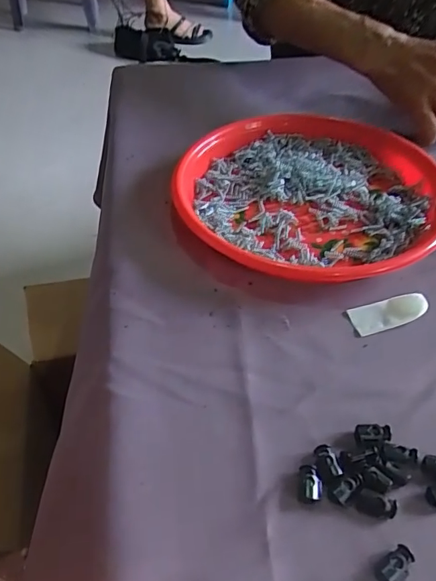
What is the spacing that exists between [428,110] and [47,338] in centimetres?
57.2

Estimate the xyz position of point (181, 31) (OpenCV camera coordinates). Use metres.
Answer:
(-0.130, -0.910, 1.791)

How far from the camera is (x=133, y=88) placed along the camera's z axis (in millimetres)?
590

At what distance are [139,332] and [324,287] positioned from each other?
0.482 feet

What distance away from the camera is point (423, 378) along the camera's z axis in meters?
0.33

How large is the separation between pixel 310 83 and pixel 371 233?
0.909 feet

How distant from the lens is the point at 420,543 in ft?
0.84

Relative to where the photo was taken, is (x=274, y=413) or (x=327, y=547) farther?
(x=274, y=413)

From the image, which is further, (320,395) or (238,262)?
(238,262)

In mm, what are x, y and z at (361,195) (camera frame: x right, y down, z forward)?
(130, -86, 455)

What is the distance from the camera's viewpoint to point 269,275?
0.39 meters

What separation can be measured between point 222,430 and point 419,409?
12.7 centimetres

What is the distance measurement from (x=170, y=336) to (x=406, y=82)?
12.98 inches

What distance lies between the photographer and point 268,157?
1.625 ft

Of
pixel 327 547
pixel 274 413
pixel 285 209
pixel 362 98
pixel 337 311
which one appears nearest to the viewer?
pixel 327 547

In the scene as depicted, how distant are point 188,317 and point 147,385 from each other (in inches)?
2.63

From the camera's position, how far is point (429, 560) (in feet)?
0.82

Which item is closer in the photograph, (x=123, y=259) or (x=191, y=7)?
(x=123, y=259)

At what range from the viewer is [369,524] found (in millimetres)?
263

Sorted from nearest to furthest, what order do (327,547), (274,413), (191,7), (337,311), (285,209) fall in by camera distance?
1. (327,547)
2. (274,413)
3. (337,311)
4. (285,209)
5. (191,7)

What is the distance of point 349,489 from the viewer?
0.896 ft

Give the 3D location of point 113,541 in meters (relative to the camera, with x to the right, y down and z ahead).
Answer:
(-0.055, 0.133, 0.252)

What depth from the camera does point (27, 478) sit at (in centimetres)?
57.4
